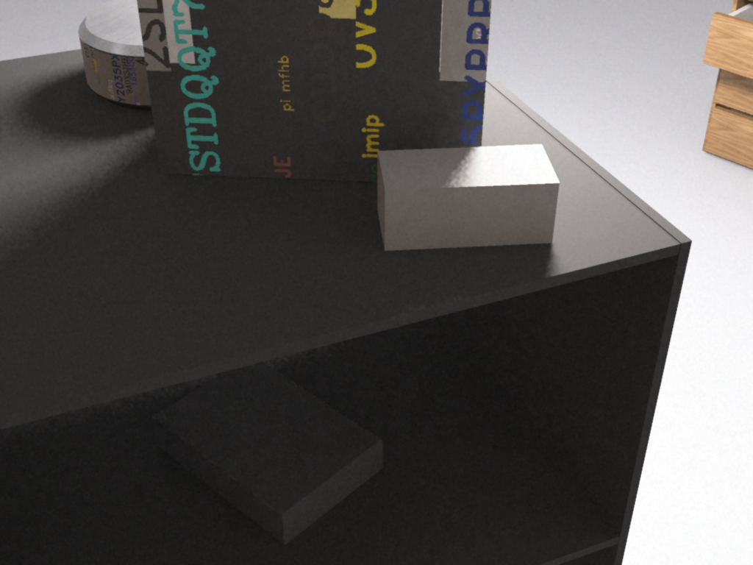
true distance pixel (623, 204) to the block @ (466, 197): 0.083 m
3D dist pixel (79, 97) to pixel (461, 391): 0.275 m
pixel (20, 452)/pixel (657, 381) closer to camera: Pixel (657, 381)
